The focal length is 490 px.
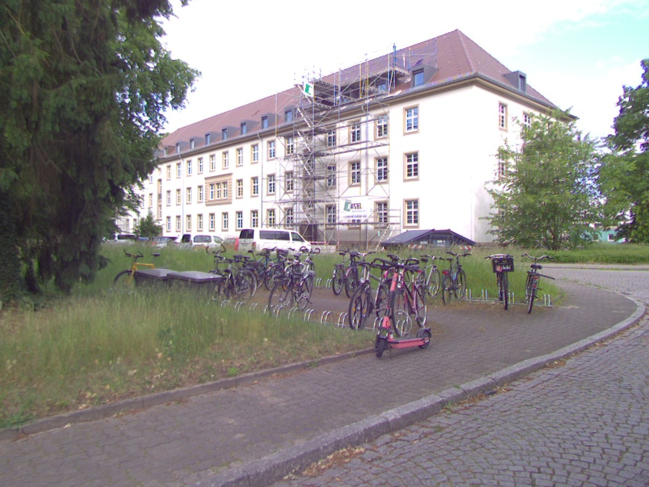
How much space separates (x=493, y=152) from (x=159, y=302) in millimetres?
29676

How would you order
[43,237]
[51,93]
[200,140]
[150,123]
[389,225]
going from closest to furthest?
[51,93] < [43,237] < [150,123] < [389,225] < [200,140]

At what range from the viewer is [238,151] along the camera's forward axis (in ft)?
181

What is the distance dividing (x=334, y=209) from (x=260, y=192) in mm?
14694

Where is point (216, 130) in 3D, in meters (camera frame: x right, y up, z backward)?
(-14.44, 14.58, -64.76)

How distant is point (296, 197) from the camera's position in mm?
47493

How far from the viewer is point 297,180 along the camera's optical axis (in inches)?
1874

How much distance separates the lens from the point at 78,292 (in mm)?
10659

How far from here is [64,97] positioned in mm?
6335

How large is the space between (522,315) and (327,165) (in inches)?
1430

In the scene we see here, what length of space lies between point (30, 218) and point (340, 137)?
36.8 meters

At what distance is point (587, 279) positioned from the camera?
1787 cm

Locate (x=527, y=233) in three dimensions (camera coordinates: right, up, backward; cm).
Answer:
(1200, 60, -2980)

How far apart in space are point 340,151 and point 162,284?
116 feet

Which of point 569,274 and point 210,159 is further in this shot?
point 210,159

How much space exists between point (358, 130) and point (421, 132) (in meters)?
8.14

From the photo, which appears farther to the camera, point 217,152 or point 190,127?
point 190,127

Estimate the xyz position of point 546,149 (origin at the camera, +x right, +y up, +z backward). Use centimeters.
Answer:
(1416, 581, -3201)

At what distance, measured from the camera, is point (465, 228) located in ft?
114

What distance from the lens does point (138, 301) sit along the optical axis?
6832 mm

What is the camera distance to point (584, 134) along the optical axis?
1249 inches

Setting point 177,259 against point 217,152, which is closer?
point 177,259

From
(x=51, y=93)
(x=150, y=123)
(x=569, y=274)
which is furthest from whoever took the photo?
(x=150, y=123)
